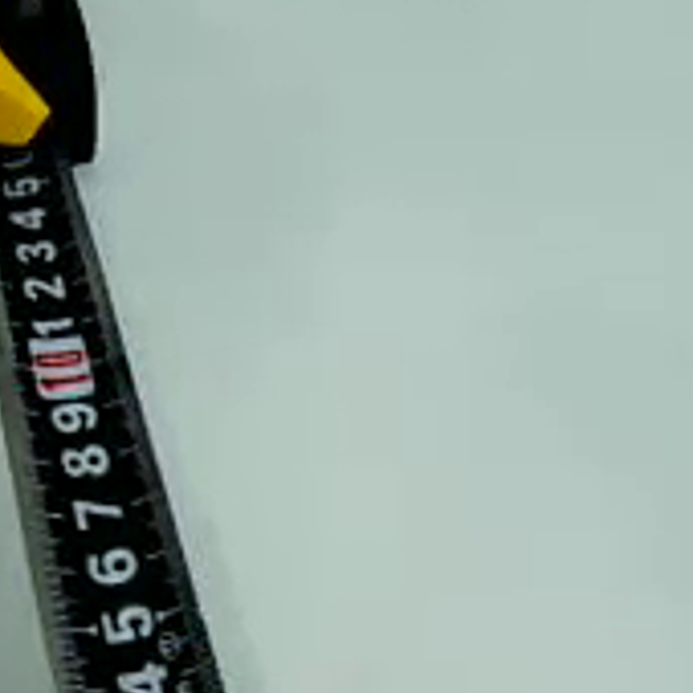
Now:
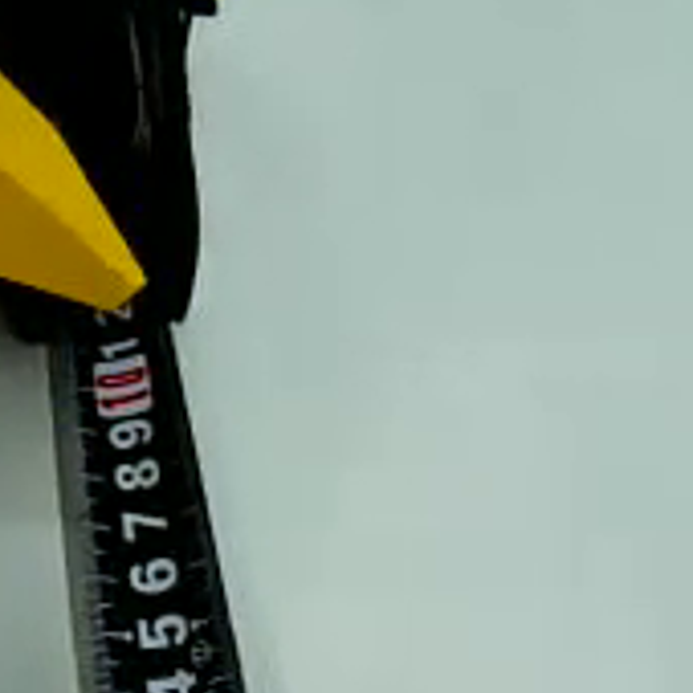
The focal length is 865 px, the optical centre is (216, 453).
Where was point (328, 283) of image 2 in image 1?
[229, 124]
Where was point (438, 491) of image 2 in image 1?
[348, 287]
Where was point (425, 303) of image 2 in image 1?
[323, 130]
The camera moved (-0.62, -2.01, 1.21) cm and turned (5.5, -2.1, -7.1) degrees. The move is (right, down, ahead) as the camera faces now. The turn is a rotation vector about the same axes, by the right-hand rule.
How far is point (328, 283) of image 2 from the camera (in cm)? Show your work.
Same point in image 1: (229, 124)
Lens distortion: too large to triangulate
Estimated depth ≈ 19.3 cm
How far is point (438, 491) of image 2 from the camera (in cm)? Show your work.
Same point in image 1: (348, 287)
Lens distortion: small
Without the rotation = (348, 287) rotated by (-5.5, 2.1, 7.1) degrees = (393, 390)
Shift in y = 390 - 491 = -101 px
Pixels from centre = 390 - 453 = -63 px
Depth = (focal length · move down - pixels from centre · move ahead) / shift = (865 · (-2.01) - (-63) · 1.21) / (-101) = (-1738.65 - (-76.23)) / (-101) = -1662.42 / (-101) = 16.5 cm
